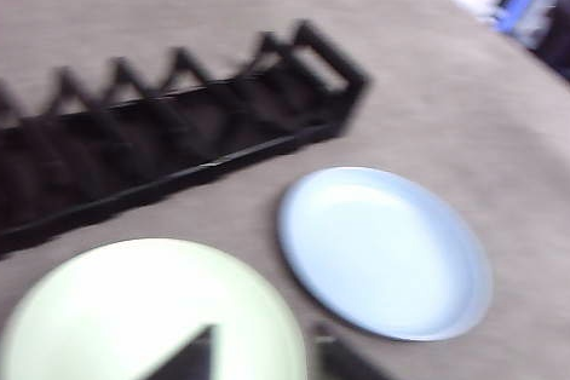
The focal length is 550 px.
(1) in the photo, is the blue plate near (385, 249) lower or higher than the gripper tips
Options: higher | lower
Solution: higher
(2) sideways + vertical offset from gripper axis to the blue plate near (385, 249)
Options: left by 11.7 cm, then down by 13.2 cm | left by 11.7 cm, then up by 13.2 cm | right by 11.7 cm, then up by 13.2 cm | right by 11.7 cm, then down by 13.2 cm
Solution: right by 11.7 cm, then down by 13.2 cm
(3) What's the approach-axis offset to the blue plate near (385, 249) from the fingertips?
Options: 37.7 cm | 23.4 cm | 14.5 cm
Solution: 37.7 cm
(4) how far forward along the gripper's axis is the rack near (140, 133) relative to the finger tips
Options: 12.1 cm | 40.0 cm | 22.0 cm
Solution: 40.0 cm
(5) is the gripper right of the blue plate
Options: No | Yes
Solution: No
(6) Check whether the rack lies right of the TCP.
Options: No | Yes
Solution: No
